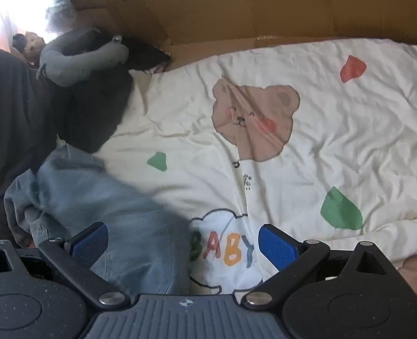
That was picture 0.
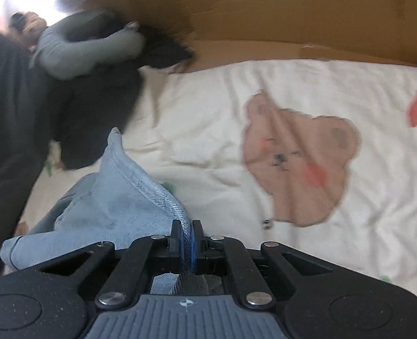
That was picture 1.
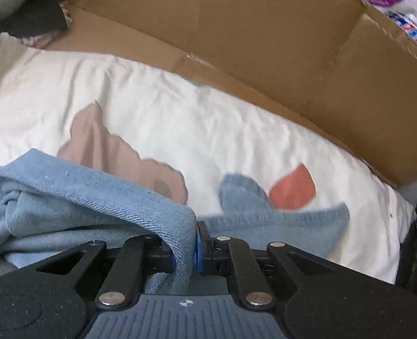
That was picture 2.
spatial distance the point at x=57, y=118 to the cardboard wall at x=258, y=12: 31.5 cm
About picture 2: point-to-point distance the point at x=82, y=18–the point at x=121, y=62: 21.1 cm
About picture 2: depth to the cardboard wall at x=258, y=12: 29.0 cm
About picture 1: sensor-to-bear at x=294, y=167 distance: 33.8 cm
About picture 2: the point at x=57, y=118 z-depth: 31.0 cm
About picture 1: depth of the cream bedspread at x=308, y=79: 40.7 cm
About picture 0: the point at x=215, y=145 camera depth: 47.7 cm
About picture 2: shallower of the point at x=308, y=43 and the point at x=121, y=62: the point at x=308, y=43
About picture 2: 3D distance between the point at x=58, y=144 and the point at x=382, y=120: 44.4 cm
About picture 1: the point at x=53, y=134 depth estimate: 55.3 cm
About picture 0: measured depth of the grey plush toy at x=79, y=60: 59.5 cm
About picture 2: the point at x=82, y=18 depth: 43.4 cm
